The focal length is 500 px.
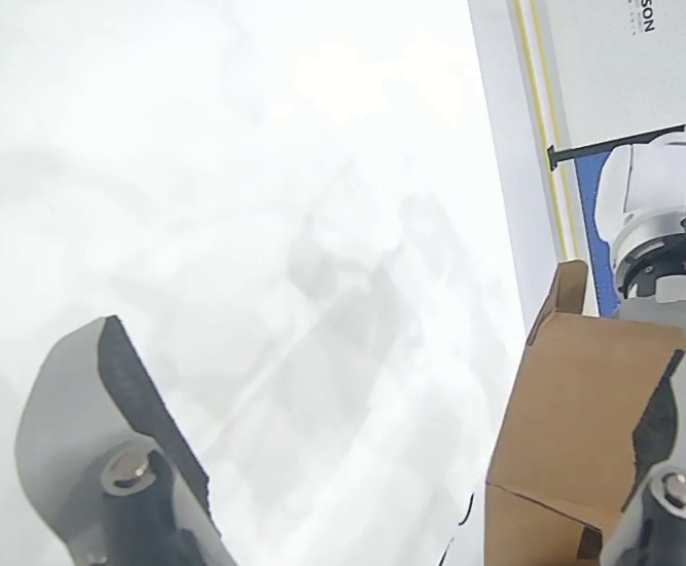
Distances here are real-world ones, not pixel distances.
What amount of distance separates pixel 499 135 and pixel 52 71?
7.638 feet

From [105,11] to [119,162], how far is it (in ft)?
0.241

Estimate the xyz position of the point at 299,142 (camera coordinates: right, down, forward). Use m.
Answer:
(-0.030, -0.100, 0.372)

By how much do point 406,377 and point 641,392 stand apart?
11.55 inches

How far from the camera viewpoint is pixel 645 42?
2.375 meters

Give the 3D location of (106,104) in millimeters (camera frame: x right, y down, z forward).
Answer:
(-114, -87, 263)

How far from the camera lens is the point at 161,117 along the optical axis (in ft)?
0.942

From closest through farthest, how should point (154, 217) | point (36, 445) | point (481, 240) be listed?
point (36, 445) → point (154, 217) → point (481, 240)

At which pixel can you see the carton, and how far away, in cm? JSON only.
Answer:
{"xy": [581, 439], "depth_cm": 17.1}

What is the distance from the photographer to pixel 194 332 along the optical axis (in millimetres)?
291

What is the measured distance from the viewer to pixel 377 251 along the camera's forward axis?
0.441 metres

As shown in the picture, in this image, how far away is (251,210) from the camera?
33.3 cm

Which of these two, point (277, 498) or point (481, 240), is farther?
point (481, 240)

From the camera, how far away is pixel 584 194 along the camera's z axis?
9.434ft

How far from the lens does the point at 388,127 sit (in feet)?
1.526

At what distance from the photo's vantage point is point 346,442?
39.0 cm

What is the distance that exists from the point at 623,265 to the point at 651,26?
9.098 ft

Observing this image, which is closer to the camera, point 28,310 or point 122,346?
point 122,346
